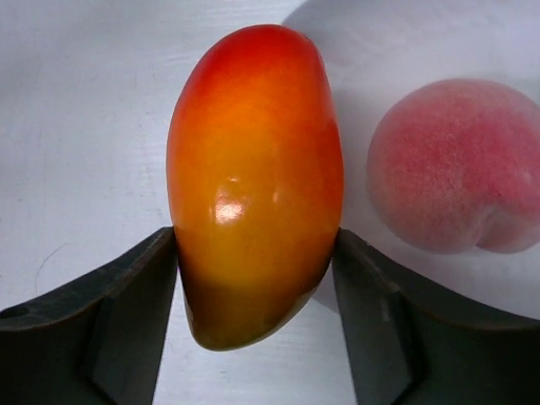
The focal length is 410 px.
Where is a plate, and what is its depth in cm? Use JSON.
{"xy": [468, 15], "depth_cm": 19.3}
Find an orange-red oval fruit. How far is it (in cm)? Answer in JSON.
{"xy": [256, 183], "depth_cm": 12.0}
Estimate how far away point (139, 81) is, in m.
0.226
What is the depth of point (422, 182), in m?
0.153
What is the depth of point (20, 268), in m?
0.232
